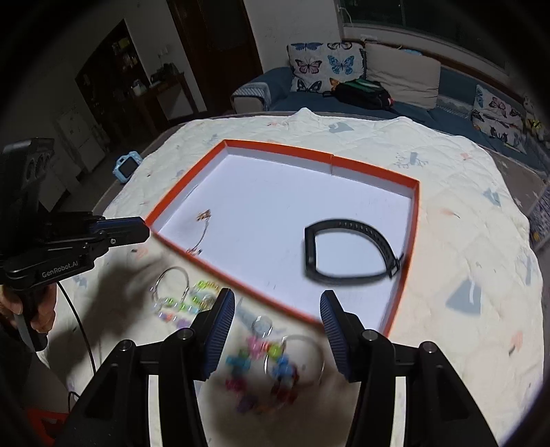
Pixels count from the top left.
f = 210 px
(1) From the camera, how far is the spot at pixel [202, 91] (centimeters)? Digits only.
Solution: 199.2
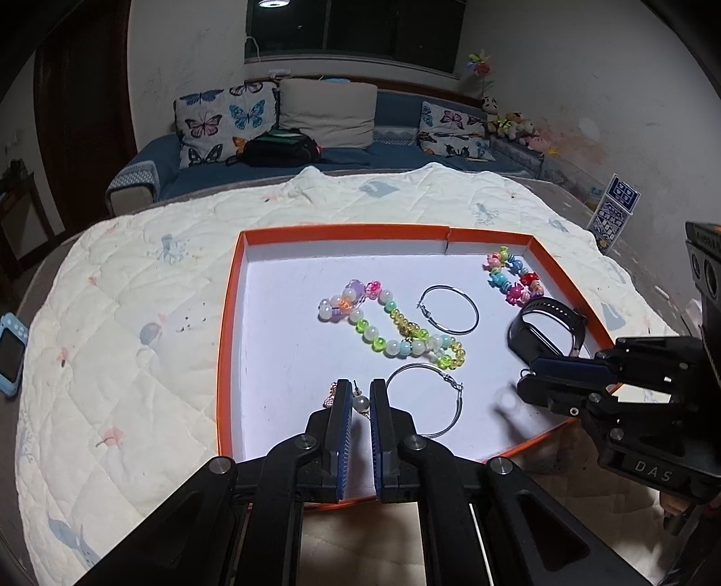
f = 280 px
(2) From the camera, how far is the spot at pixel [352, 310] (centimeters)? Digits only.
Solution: 18.9
